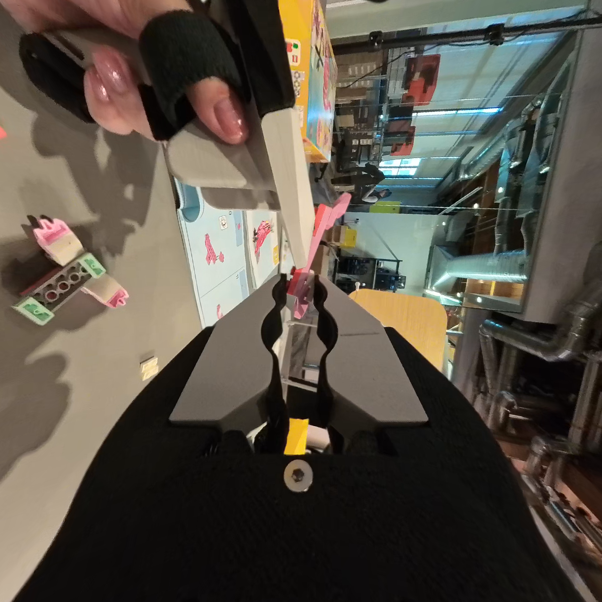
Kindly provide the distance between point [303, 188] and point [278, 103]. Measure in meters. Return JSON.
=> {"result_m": 0.032}
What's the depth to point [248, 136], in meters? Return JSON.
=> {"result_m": 0.109}
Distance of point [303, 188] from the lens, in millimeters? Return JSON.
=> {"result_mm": 113}
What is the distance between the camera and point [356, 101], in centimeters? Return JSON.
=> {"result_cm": 366.1}
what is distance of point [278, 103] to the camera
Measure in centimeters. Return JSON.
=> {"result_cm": 9.6}
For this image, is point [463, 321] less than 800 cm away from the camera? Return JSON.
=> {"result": true}
